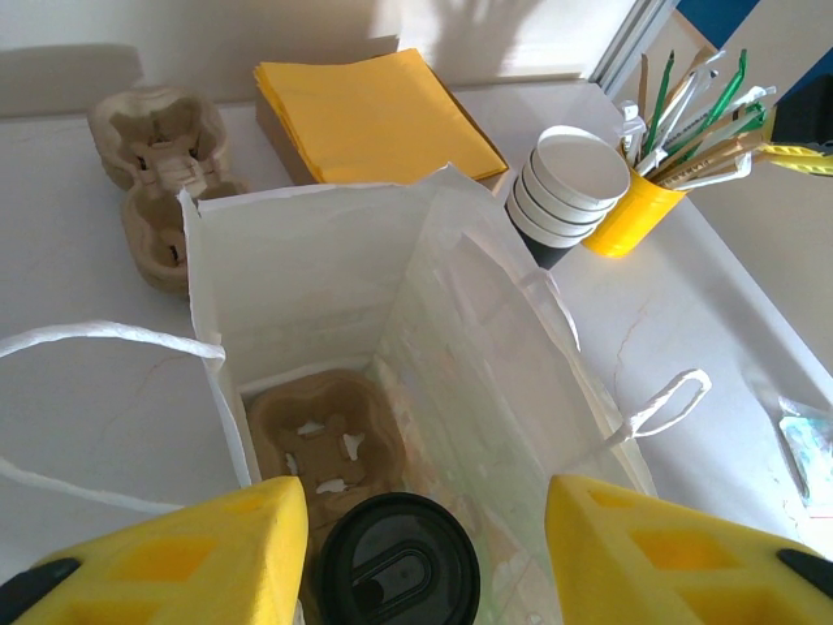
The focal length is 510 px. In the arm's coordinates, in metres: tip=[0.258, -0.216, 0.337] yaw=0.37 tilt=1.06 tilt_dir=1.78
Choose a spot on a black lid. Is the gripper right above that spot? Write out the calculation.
Black lid: pixel (397, 573)
Spot straight below the gripper: (314, 595)
Gap right in the picture ≈ 0.041 m
Gap up in the picture ≈ 0.011 m
Picture right, in the arm's axes = (cos(yaw), sin(yaw)) = (cos(0.37), sin(0.37)) = (0.932, 0.362)
Picture up, in the arm's axes = (-sin(yaw), cos(yaw)) = (-0.362, 0.932)
Move = gap right × picture right + gap up × picture up = 0.041 × (0.932, 0.362) + 0.011 × (-0.362, 0.932) = (0.034, 0.025) m
New position = tip + move = (0.258, -0.216) + (0.034, 0.025) = (0.292, -0.191) m
Length of the move = √(0.034² + 0.025²) = 0.042 m
Lined up (within 0.02 m)? 0.042 ≥ 0.02, so no
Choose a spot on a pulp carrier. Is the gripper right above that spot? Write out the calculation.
Pulp carrier: pixel (319, 430)
Spot straight below the gripper: (314, 595)
Gap right in the picture ≈ 0.001 m
Gap up in the picture ≈ 0.127 m
Picture right, in the arm's axes = (cos(yaw), sin(yaw)) = (cos(0.37), sin(0.37)) = (0.932, 0.362)
Picture up, in the arm's axes = (-sin(yaw), cos(yaw)) = (-0.362, 0.932)
Move = gap right × picture right + gap up × picture up = 0.001 × (0.932, 0.362) + 0.127 × (-0.362, 0.932) = (-0.045, 0.119) m
New position = tip + move = (0.258, -0.216) + (-0.045, 0.119) = (0.213, -0.097) m
Length of the move = √((-0.045)² + 0.119²) = 0.127 m
Lined up (within 0.02 m)? 0.127 ≥ 0.02, so no
